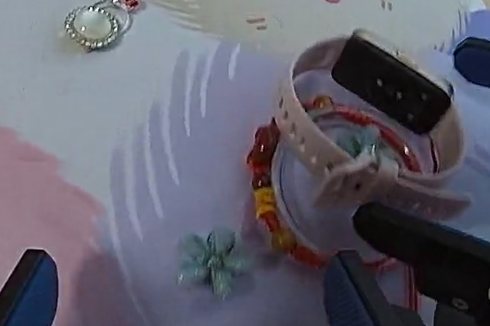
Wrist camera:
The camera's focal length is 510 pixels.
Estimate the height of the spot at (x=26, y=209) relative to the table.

0 millimetres

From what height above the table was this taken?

143 millimetres

